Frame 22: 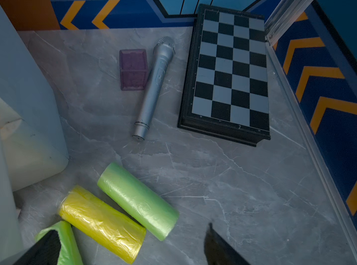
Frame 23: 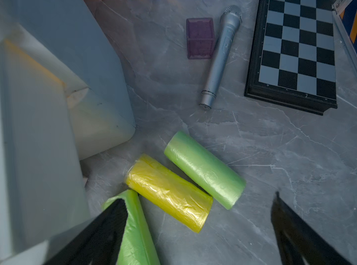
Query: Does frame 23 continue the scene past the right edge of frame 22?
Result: no
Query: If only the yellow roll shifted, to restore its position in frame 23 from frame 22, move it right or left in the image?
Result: right
